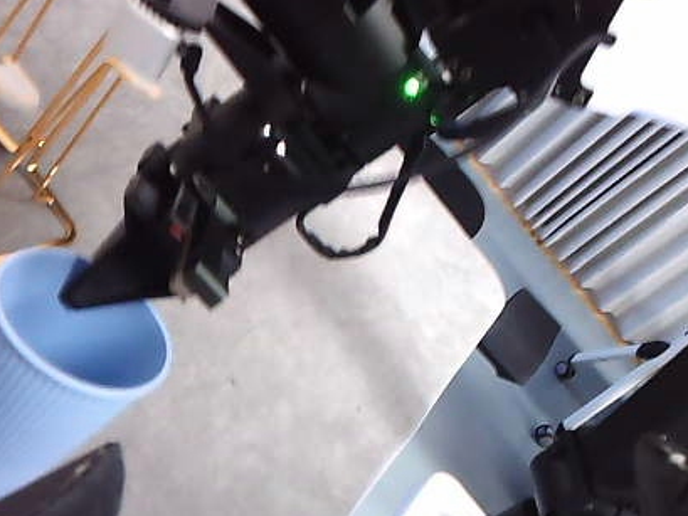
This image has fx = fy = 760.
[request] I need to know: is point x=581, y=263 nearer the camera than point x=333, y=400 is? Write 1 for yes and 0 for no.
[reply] 0
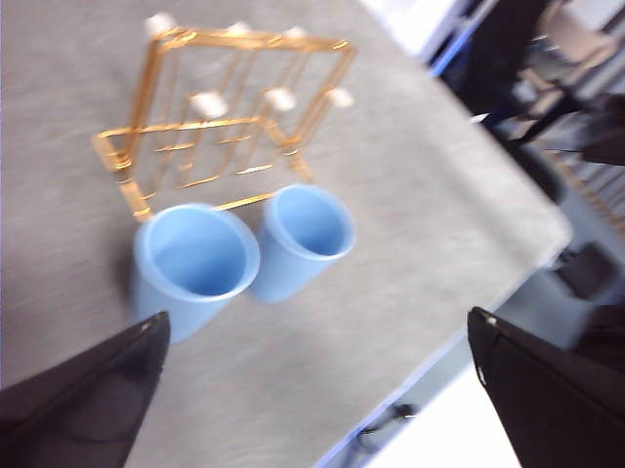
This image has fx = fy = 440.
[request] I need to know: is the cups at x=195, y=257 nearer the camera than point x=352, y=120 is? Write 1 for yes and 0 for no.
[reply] 1
